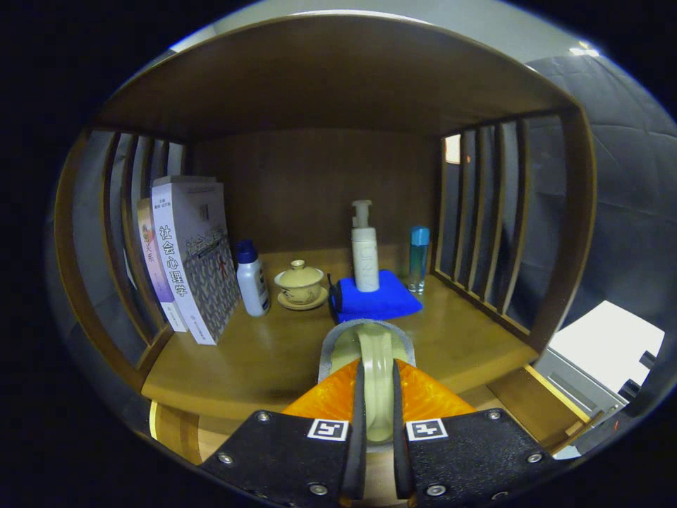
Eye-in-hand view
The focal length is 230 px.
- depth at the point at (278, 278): 37.1 centimeters
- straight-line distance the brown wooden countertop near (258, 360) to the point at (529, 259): 106.3 centimeters
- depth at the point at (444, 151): 38.1 centimeters
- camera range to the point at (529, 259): 75.4 centimeters
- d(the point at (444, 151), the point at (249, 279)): 43.9 centimeters
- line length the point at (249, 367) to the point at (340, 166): 40.1 centimeters
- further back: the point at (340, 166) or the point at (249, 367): the point at (340, 166)
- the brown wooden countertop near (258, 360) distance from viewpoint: 25.2 centimeters
